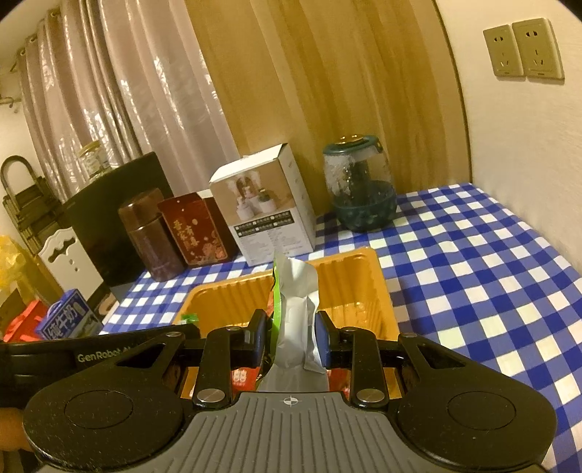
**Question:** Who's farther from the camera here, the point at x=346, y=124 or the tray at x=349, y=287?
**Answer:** the point at x=346, y=124

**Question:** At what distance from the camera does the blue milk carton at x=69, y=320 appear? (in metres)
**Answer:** 0.685 metres

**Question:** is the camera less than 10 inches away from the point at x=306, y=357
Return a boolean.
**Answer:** true

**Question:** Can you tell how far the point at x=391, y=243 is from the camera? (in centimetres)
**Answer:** 43.9 centimetres

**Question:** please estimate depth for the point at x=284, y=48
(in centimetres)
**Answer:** 42.4 centimetres

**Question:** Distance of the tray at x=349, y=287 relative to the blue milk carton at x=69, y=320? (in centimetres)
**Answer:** 92.3 centimetres

